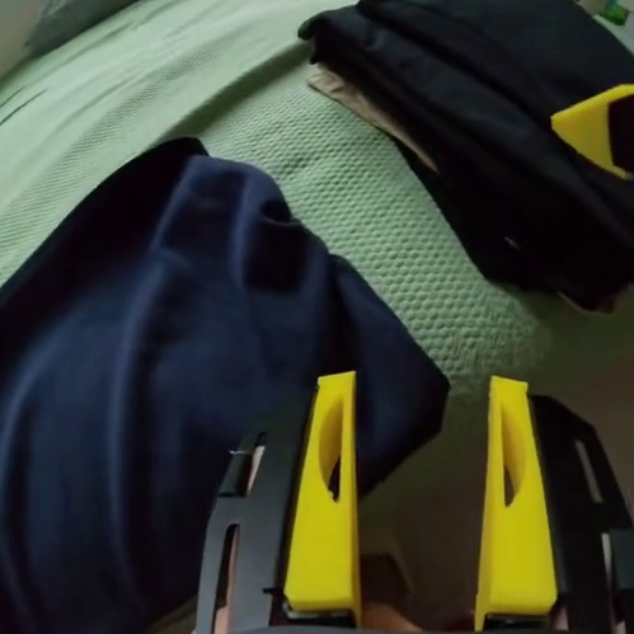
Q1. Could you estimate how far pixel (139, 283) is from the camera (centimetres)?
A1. 20.5 cm

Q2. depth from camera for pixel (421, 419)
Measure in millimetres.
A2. 160 mm

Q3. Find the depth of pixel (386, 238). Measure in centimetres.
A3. 19.8 cm

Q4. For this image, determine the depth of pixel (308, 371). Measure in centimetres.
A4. 16.7 cm

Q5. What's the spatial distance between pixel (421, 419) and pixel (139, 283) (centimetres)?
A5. 17.6 cm

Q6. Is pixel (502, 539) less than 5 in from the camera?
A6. yes

